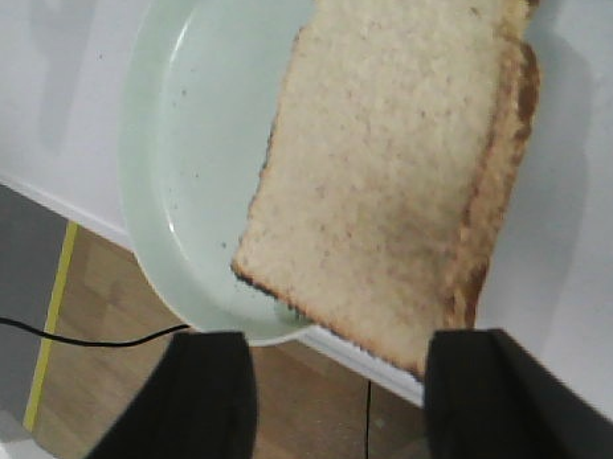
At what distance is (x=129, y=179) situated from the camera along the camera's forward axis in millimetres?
330

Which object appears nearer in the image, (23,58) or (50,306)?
(23,58)

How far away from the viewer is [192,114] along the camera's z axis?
0.325m

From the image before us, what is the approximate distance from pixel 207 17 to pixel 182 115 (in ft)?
0.165

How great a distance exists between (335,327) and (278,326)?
0.053m

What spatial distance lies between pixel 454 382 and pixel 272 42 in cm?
23.3

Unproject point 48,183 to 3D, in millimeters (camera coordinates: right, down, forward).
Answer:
(-165, -30, 422)

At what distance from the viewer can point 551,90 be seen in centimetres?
21.6

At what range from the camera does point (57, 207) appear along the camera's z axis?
41.4 centimetres

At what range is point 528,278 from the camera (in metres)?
0.217

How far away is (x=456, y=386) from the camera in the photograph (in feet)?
0.290

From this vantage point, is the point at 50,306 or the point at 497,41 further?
the point at 50,306

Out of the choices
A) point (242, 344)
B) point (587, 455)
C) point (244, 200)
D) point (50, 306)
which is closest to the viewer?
point (587, 455)

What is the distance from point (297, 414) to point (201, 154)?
1.115m

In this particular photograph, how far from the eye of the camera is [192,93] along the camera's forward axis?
0.326m

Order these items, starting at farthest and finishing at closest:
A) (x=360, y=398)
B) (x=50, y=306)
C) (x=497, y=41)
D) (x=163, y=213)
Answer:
(x=50, y=306) → (x=360, y=398) → (x=163, y=213) → (x=497, y=41)

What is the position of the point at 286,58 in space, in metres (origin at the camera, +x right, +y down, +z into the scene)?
(-0.009, -0.076, 0.287)

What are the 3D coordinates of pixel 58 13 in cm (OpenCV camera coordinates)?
(-16.2, -14.1, 42.9)

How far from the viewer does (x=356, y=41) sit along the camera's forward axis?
0.738 ft

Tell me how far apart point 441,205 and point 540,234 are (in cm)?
4.3

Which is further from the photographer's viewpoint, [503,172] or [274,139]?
[274,139]

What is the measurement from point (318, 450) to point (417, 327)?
119.1 cm

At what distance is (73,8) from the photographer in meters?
0.417
